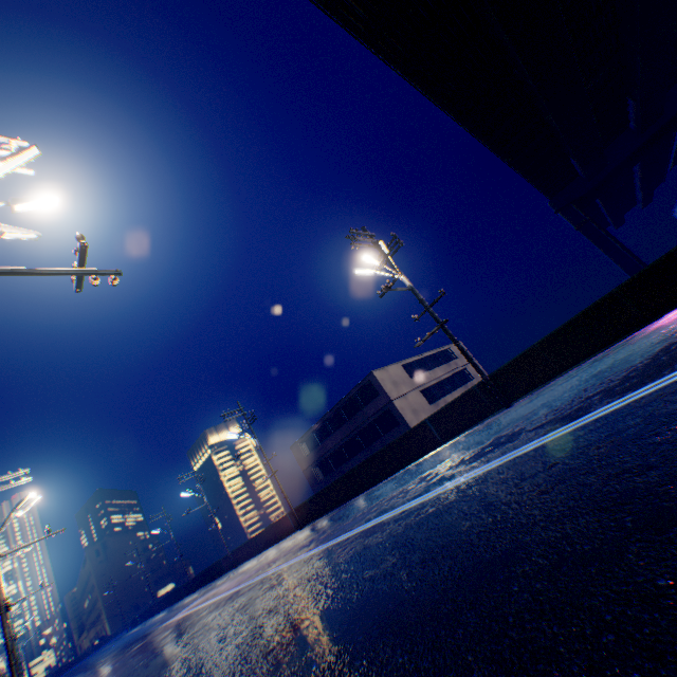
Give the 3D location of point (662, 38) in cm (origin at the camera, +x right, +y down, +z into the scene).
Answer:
(2091, -1934, 2183)

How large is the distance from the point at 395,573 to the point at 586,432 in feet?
9.69

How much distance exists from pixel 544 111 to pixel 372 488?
86.4 feet

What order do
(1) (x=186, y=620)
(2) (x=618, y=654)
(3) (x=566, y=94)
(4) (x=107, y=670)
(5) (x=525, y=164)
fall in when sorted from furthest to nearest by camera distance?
(5) (x=525, y=164) > (3) (x=566, y=94) > (4) (x=107, y=670) > (1) (x=186, y=620) > (2) (x=618, y=654)

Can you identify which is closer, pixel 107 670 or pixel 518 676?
pixel 518 676

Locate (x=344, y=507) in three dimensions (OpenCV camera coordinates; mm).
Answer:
(294, 8512, 17078)

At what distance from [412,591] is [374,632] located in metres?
0.49

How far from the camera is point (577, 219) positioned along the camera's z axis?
128 ft

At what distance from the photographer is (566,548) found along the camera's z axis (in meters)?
2.29

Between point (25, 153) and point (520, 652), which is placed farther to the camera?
point (25, 153)

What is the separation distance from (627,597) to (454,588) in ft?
4.65

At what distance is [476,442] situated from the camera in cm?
937

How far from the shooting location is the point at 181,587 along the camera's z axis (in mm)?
40188

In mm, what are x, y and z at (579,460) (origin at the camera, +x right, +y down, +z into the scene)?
(2547, 1293, 3582)

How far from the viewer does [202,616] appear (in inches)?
458

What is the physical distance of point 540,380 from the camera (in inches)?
473

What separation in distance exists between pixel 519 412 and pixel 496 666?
9053 millimetres

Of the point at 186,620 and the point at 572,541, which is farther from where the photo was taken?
the point at 186,620

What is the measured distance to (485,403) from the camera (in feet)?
44.0

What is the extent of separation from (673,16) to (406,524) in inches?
1301

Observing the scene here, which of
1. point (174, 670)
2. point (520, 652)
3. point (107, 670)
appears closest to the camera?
point (520, 652)

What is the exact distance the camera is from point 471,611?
2295mm

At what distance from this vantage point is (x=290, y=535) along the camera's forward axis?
23062 mm
